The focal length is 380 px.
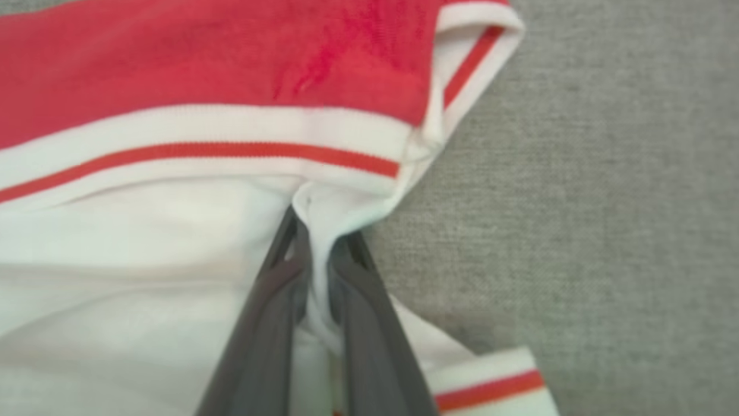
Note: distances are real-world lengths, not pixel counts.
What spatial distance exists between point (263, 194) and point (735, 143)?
123 mm

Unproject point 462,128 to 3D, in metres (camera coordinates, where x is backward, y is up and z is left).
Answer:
(-0.098, 0.021, -0.023)

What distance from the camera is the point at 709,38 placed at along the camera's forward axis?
0.10 meters

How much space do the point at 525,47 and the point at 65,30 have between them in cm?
12.6

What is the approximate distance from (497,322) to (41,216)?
0.405ft

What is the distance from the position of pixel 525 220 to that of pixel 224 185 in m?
0.08

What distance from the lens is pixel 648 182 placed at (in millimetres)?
101

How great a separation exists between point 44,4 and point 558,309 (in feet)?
0.54

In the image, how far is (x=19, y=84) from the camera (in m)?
0.09

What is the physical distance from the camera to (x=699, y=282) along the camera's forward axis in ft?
0.33

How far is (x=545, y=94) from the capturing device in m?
0.10

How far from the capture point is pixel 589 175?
100 millimetres

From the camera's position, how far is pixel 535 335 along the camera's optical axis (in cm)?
9.9

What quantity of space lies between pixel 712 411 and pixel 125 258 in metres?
0.15

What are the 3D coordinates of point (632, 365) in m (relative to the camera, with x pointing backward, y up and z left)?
(-0.100, -0.039, -0.065)

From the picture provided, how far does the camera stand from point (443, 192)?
97 millimetres

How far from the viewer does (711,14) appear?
4.15 inches

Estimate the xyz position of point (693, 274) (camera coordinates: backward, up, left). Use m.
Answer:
(-0.102, -0.017, -0.081)
